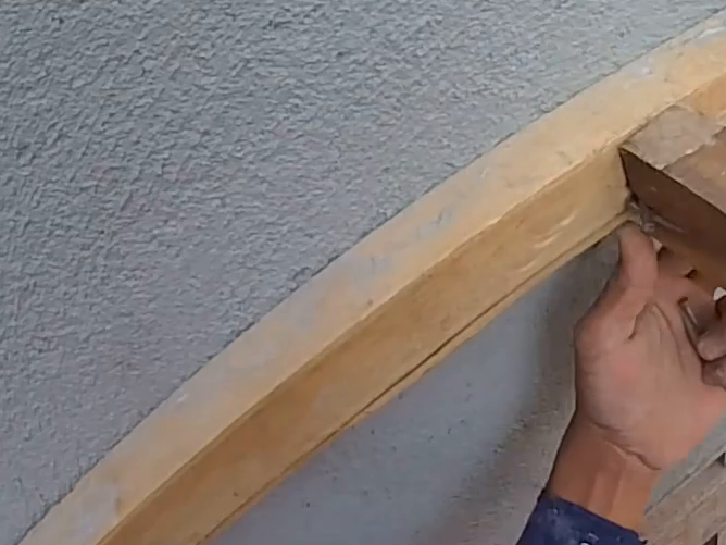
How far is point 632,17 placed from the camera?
11.10 inches

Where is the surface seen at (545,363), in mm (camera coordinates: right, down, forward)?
(119, 59, 423)

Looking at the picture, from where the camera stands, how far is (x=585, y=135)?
27.7 centimetres

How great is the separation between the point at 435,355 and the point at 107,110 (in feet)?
0.583

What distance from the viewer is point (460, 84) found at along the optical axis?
27.1 centimetres

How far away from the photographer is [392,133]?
27.3 centimetres

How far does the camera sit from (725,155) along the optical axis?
23.8 centimetres

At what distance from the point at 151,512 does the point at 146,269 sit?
105mm

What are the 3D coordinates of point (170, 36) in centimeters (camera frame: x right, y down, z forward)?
(-6.9, -8.0, 21.3)

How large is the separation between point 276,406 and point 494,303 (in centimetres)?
10.7

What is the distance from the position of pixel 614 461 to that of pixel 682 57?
21.9 cm

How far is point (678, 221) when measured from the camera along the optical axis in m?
0.260

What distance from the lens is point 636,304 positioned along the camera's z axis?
31.5cm

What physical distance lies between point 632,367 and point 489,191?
0.407 ft

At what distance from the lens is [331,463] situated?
0.384 meters

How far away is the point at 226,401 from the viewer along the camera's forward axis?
0.917 ft

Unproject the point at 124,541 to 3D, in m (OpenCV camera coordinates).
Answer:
(-0.116, 0.113, 0.276)
